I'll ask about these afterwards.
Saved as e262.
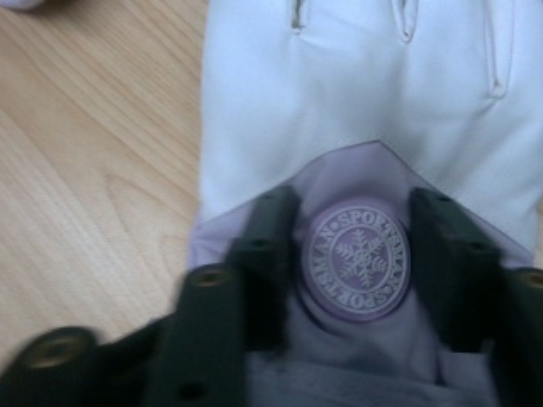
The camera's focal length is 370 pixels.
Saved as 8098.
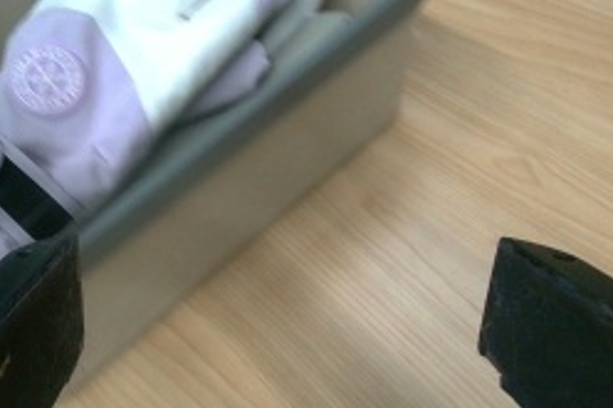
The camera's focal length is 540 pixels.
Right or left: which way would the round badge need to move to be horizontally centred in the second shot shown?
right
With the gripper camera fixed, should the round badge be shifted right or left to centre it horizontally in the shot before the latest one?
left
